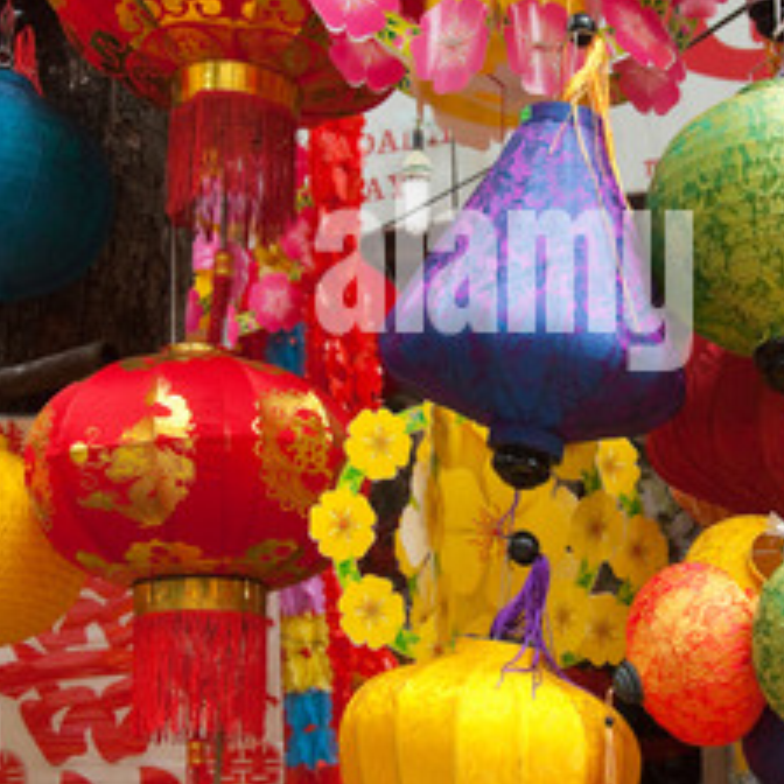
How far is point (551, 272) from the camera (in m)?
1.518
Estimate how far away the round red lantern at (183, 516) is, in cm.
192.7
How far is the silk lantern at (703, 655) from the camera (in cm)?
156.8
